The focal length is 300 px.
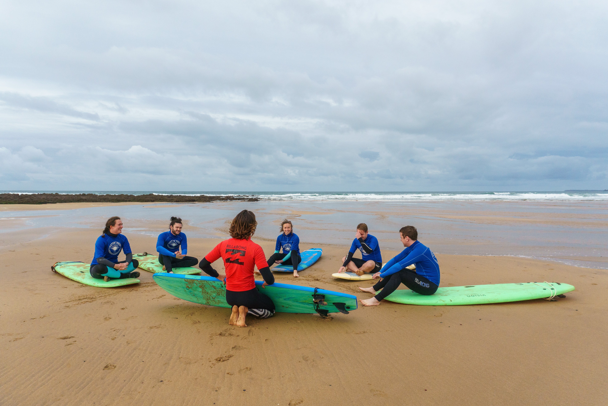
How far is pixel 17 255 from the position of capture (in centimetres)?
768

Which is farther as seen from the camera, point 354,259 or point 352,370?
point 354,259

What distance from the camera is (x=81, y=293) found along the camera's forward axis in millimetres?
5145

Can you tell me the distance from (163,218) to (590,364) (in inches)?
748

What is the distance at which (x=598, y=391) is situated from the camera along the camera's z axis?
105 inches

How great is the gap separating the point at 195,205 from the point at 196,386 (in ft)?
98.0

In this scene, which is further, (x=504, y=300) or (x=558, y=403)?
(x=504, y=300)

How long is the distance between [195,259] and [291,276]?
88.7 inches

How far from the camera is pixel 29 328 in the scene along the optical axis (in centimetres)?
375

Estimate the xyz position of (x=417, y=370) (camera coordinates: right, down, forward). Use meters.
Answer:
(1.11, 1.64, 2.98)

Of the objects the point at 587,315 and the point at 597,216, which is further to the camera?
the point at 597,216

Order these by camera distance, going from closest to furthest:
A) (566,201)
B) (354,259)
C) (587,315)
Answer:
(587,315) → (354,259) → (566,201)

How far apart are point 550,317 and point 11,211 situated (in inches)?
1174

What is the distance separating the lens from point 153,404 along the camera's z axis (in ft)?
8.18

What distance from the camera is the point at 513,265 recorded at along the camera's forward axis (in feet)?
23.5

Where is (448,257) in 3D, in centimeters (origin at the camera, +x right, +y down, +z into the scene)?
(386, 145, 812)

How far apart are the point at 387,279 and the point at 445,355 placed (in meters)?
1.73

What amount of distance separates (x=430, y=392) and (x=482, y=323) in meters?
1.89

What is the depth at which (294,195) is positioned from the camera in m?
69.1

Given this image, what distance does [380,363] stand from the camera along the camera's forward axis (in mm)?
3104

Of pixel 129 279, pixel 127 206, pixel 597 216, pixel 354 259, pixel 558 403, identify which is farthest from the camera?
pixel 127 206

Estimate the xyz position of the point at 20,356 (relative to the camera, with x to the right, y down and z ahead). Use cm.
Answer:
(-289, 156, 311)

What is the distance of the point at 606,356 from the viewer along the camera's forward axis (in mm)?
3230
